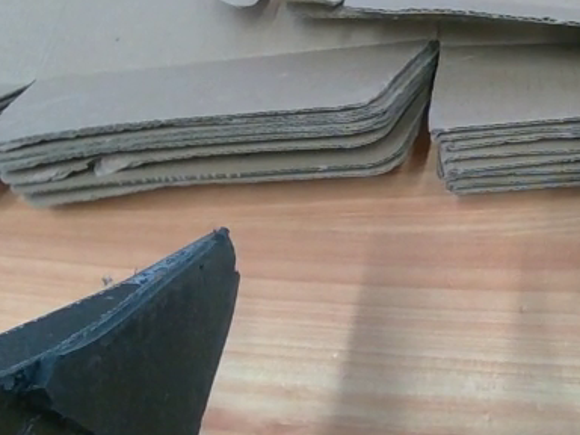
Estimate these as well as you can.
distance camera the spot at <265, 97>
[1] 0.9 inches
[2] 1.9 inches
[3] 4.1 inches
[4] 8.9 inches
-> [4]
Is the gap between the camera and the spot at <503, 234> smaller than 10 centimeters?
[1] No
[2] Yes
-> [1]
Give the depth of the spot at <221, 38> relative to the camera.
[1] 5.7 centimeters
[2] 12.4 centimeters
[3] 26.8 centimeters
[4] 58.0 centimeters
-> [3]
